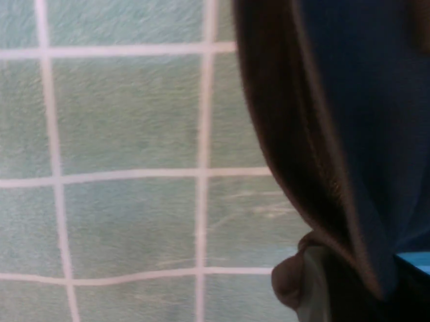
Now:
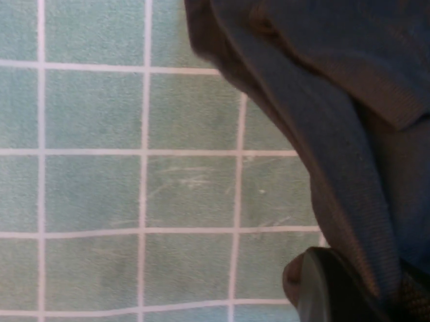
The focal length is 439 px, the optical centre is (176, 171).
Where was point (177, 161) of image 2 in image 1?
[250, 184]
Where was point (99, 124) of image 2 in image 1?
[134, 137]
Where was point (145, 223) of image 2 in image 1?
[205, 261]
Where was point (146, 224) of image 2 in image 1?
[206, 263]
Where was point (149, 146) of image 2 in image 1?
[210, 164]
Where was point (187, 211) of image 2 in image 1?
[264, 248]
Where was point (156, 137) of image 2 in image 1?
[220, 151]
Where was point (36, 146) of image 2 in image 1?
[49, 173]
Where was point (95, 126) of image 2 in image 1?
[128, 140]
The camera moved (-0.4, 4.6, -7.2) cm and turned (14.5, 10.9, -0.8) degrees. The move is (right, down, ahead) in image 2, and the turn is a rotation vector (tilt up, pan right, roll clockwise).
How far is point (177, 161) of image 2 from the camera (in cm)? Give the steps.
Match in image 1: (250, 184)
Lens distortion: small
With the camera's turn undone = (250, 184) rotated by (-14.5, -10.9, 0.8) degrees = (166, 298)
Disparity in y = 298 - 161 = 137 px
Pixels from centre = 298 - 171 = 127 px
Depth = (focal length × move down - pixels from centre × move ahead) / disparity = (439 × 4.6 - 127 × (-7.2)) / 137 = (2019.4 - (-914.4)) / 137 = 2933.8 / 137 = 21.4 cm
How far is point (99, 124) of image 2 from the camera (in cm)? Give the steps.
Match in image 1: (134, 137)
Lens distortion: small
With the camera's turn undone = (134, 137) rotated by (-14.5, -10.9, 0.8) degrees = (45, 249)
Disparity in y = 249 - 124 = 125 px
Pixels from centre = 249 - 171 = 78 px
Depth = (focal length × move down - pixels from centre × move ahead) / disparity = (439 × 4.6 - 78 × (-7.2)) / 125 = (2019.4 - (-561.6)) / 125 = 2581 / 125 = 20.6 cm
